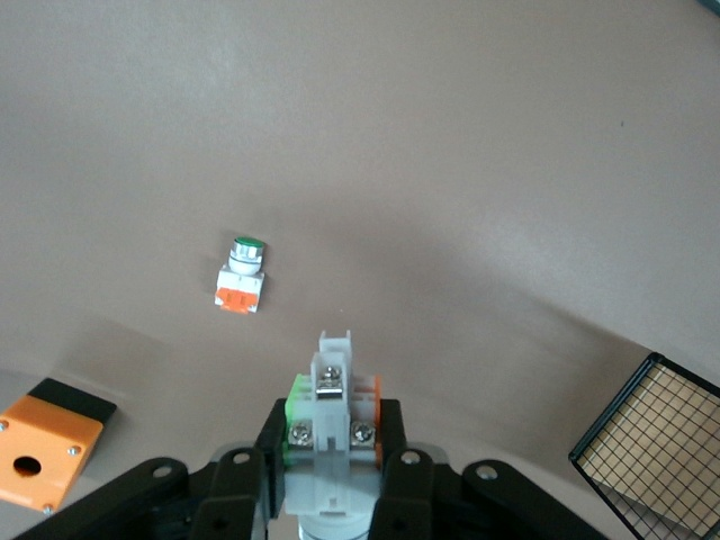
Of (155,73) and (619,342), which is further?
(619,342)

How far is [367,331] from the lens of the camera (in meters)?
0.434

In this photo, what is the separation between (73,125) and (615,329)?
553 millimetres

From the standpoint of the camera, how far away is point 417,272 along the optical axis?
0.424 metres

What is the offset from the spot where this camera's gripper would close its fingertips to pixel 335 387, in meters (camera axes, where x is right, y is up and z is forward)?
(0.002, 0.028, -0.031)

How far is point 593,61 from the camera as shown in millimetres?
390

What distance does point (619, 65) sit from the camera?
1.291ft

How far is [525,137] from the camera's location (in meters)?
0.401

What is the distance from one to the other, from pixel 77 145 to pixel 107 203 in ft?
0.166

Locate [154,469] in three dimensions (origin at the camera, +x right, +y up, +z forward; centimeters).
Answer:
(-5.3, -4.9, 10.9)

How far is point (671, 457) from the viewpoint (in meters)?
0.431

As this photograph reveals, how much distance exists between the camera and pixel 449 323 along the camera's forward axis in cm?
44.3

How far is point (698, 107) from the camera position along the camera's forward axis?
1.352 feet

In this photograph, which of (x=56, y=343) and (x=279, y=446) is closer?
(x=279, y=446)

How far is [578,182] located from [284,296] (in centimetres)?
30.4

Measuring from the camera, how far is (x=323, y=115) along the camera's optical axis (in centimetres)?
37.6

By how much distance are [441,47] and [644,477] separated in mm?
466

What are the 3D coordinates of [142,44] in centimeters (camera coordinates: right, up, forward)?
(-17.7, 18.4, 34.5)

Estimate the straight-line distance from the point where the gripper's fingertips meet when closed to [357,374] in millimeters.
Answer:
284

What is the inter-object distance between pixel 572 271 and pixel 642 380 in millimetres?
161

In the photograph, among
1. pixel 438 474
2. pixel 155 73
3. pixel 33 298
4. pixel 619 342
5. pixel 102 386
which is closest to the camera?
pixel 438 474

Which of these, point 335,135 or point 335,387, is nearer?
point 335,387

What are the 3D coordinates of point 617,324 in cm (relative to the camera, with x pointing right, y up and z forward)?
(27.3, -5.4, 46.7)

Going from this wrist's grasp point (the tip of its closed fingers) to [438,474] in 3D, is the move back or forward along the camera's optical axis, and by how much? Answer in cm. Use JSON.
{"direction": "back", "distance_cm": 4.7}

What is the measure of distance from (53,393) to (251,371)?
0.177 metres

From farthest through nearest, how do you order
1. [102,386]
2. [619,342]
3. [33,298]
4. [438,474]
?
[619,342] > [102,386] > [33,298] > [438,474]

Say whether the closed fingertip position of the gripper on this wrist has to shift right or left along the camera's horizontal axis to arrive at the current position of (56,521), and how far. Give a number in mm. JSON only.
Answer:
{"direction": "left", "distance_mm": 55}
